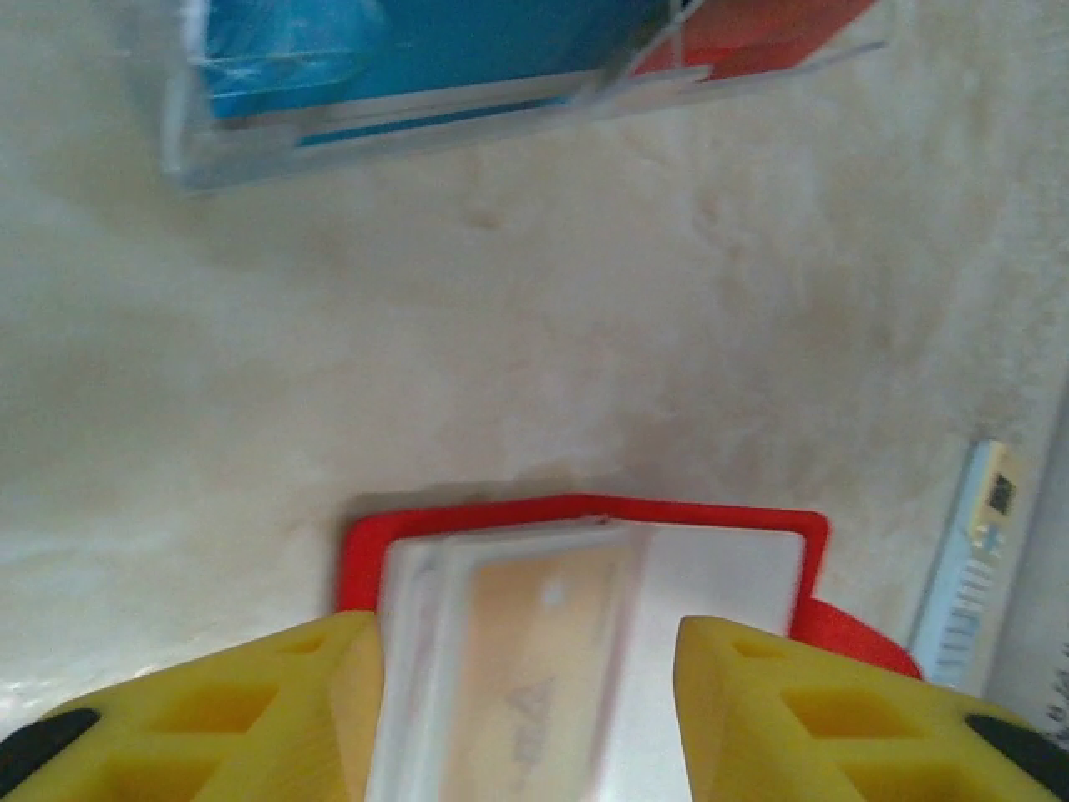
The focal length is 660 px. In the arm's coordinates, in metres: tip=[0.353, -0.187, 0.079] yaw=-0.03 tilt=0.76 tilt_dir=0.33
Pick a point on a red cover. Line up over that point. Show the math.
Red cover: pixel (369, 550)
Where the gripper would land: (331, 517)
Offset right in the picture ≈ 0.006 m
Offset up in the picture ≈ -0.008 m
Picture right, in the arm's axes = (cos(yaw), sin(yaw)) = (cos(-0.03), sin(-0.03)) = (1.000, -0.030)
Picture up, in the arm's axes = (-sin(yaw), cos(yaw)) = (0.030, 1.000)
Move = offset right · picture right + offset up · picture up = 0.006 · (1.000, -0.030) + (-0.008) · (0.030, 1.000) = (0.006, -0.008) m
Target = tip + move = (0.353, -0.187) + (0.006, -0.008) = (0.359, -0.195) m
Distance to move = √(0.006² + (-0.008)²) = 0.010 m
Lined up to begin with (within 0.02 m)? 0.010 < 0.02, so yes
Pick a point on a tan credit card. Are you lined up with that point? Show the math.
Tan credit card: pixel (543, 614)
Where the gripper would land: (331, 517)
Offset right in the picture ≈ 0.048 m
Offset up in the picture ≈ -0.034 m
Picture right, in the arm's axes = (cos(yaw), sin(yaw)) = (cos(-0.03), sin(-0.03)) = (1.000, -0.030)
Picture up, in the arm's axes = (-sin(yaw), cos(yaw)) = (0.030, 1.000)
Move = offset right · picture right + offset up · picture up = 0.048 · (1.000, -0.030) + (-0.034) · (0.030, 1.000) = (0.047, -0.035) m
Target = tip + move = (0.353, -0.187) + (0.047, -0.035) = (0.400, -0.222) m
Distance to move = √(0.047² + (-0.035)²) = 0.059 m
Lined up (within 0.02 m)? 0.059 ≥ 0.02, so no
